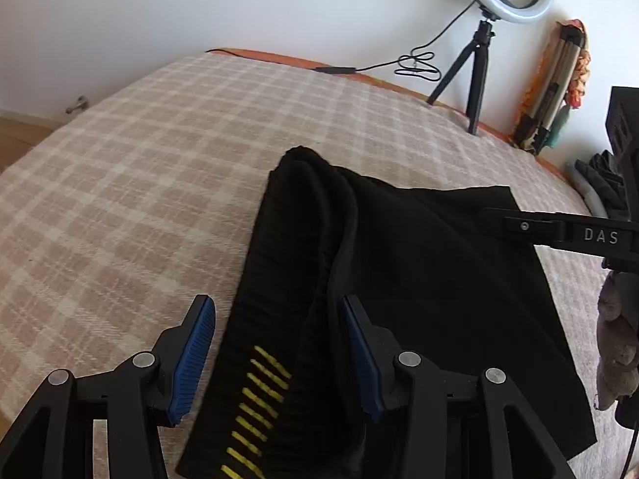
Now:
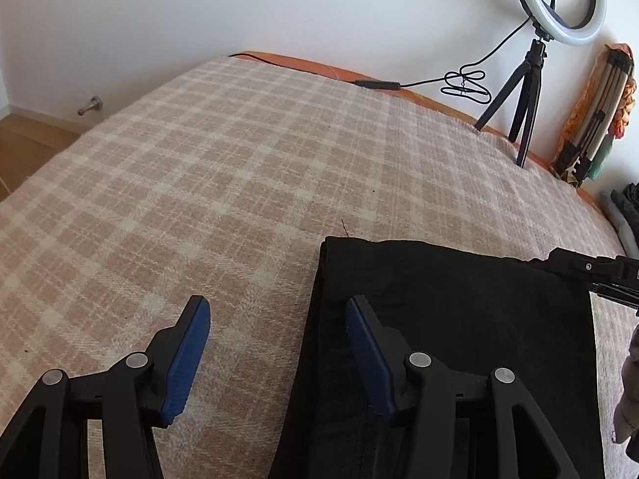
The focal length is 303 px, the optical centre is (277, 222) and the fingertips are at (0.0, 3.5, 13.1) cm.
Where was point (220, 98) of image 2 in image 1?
[195, 84]
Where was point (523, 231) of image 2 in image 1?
[465, 179]
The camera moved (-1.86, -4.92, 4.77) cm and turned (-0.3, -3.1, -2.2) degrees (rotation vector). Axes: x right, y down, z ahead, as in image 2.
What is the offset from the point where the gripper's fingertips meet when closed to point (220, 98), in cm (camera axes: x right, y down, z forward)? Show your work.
Same point in image 1: (195, 84)
Lens distortion: too large to triangulate
Depth ≈ 31.8 cm
Right of the camera ≈ -6.4 cm
Down from the camera ≈ -14.0 cm
From the fingertips = (right, down, depth) - fingertips = (-6.4, -14.0, 31.8) - (0.0, 3.5, 13.1) = (-6.4, -17.5, 18.7) cm
Would the fingertips close on that exact spot? no
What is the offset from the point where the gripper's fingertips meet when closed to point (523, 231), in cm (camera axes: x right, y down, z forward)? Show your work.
Same point in image 1: (465, 179)
Lens distortion: too large to triangulate
Depth ≈ 22.8 cm
Right of the camera ≈ 24.6 cm
Down from the camera ≈ 0.9 cm
From the fingertips = (right, down, depth) - fingertips = (24.6, 0.9, 22.8) - (0.0, 3.5, 13.1) = (24.6, -2.6, 9.7) cm
Would the fingertips close on that exact spot? no
